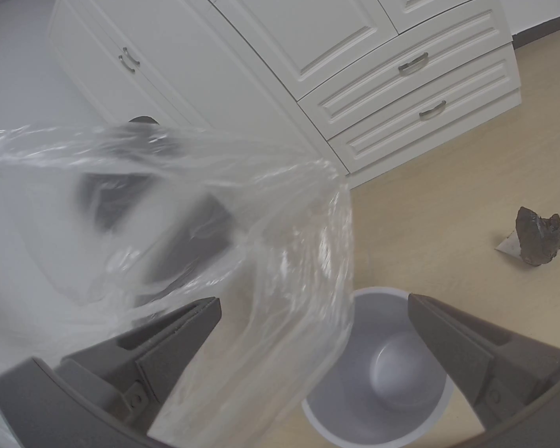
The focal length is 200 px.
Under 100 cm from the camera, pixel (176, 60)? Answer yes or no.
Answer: Yes
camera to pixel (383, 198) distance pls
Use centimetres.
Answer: Around 70.0 cm
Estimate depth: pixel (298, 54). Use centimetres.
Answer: Around 50.6 cm
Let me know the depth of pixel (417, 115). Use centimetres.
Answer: Around 54.8 cm
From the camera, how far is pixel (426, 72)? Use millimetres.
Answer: Around 429 mm
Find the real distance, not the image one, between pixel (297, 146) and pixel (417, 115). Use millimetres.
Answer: Around 464 mm
